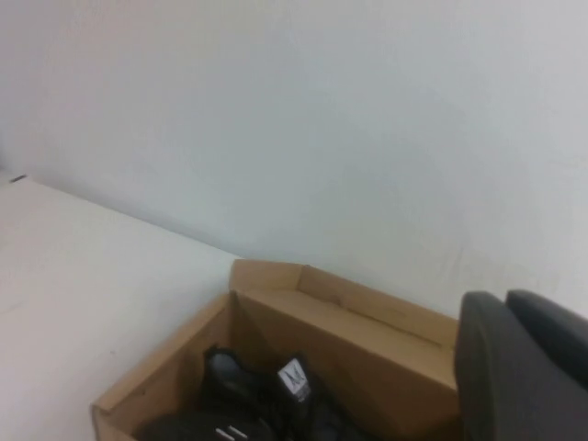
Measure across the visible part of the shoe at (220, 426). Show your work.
True size ≈ 12.5 cm
Opposite edges: (142, 426), (267, 426)
Apparent size = 267 - 142 = 125 px
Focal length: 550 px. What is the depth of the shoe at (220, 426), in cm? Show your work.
Distance from the camera = focal length * true size / apparent size = 550 * 12.5 / 125 = 55.0 cm
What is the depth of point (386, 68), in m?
0.651
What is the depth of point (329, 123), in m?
0.727
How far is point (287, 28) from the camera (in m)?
0.692
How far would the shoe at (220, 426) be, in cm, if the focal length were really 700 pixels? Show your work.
Distance from the camera = focal length * true size / apparent size = 700 * 12.5 / 125 = 70.0 cm
